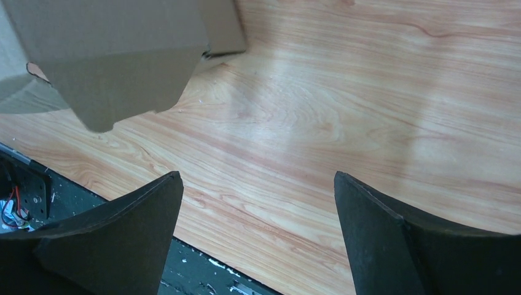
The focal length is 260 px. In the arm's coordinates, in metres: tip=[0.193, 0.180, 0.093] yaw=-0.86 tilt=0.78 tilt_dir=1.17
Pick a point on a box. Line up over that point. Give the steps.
Box: at (118, 51)
Spot straight below the gripper: (291, 150)
Offset right in the picture ≈ -0.053 m
Offset up in the picture ≈ 0.068 m
Picture right, in the arm's axes = (cos(yaw), sin(yaw)) = (cos(-0.86), sin(-0.86)) = (0.652, -0.758)
Picture up, in the arm's axes = (-sin(yaw), cos(yaw)) = (0.758, 0.652)
Move = offset right * picture right + offset up * picture up = -0.053 * (0.652, -0.758) + 0.068 * (0.758, 0.652) = (0.017, 0.085) m
New position = tip + move = (0.193, 0.180) + (0.017, 0.085) = (0.210, 0.265) m
Length of the move = sqrt(0.017^2 + 0.085^2) = 0.087 m
Lined up to begin with (within 0.02 m)? 0.087 >= 0.02, so no
